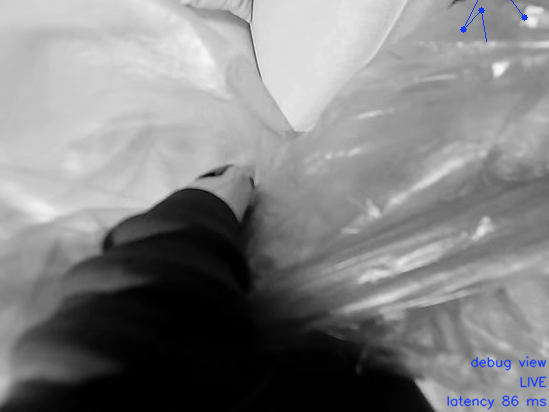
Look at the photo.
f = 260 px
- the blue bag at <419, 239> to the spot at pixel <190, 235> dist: 0.063 meters.
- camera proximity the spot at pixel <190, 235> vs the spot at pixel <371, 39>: The spot at pixel <190, 235>.
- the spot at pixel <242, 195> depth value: 0.096 meters.
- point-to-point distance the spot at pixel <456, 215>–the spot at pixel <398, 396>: 0.062 meters.
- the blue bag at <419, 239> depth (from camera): 0.069 meters.
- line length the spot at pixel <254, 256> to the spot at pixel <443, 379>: 0.076 meters.
